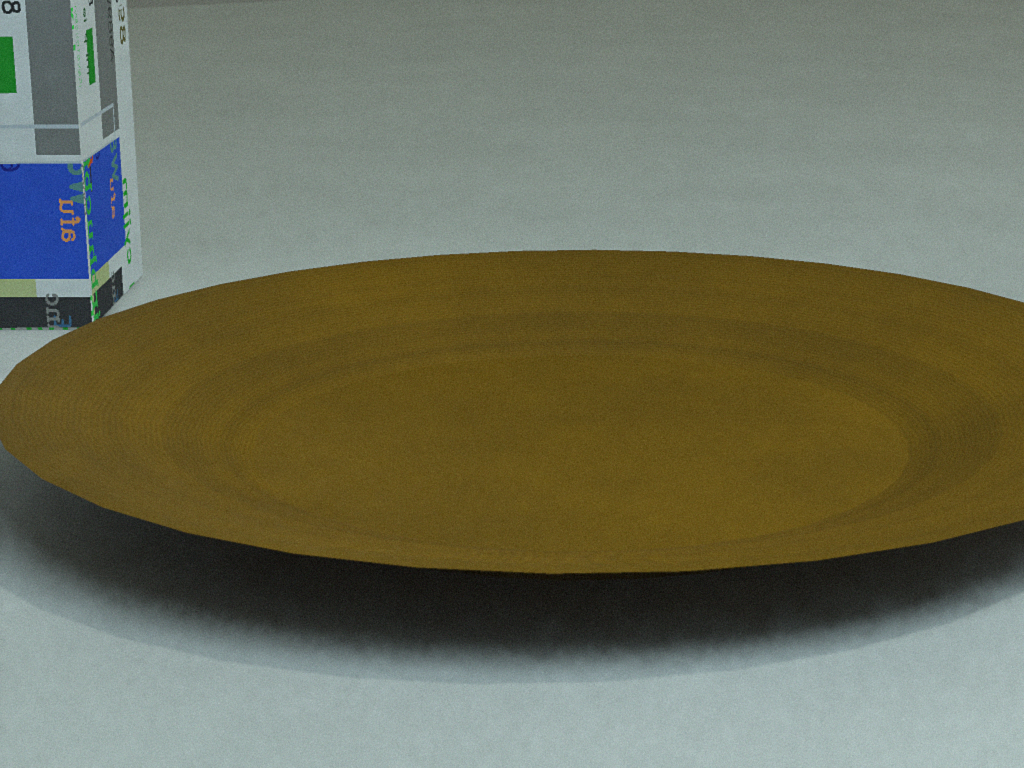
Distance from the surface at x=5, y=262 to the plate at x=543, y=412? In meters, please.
0.160 metres

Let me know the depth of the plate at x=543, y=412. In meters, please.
0.421 metres

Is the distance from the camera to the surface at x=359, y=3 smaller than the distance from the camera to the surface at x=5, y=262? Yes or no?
no

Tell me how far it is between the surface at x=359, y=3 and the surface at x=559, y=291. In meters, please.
0.921 metres

